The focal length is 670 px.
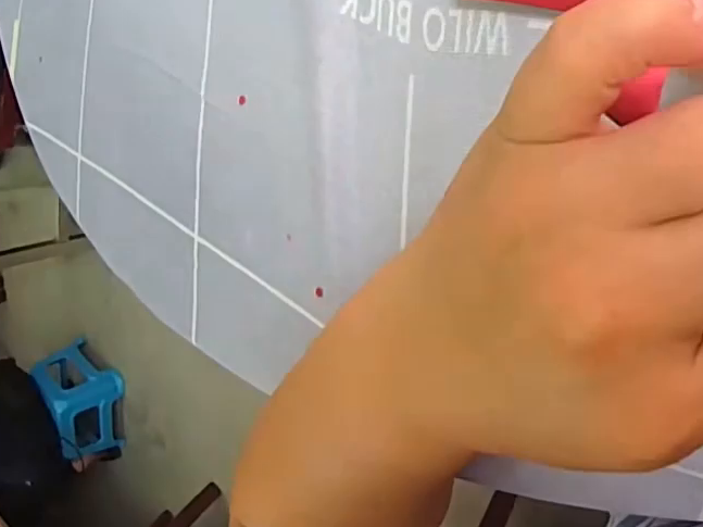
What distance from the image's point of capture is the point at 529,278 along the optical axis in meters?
0.11

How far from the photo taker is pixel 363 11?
0.977 feet

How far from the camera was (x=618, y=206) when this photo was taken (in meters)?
0.10

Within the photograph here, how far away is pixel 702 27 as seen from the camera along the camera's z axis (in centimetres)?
9.5
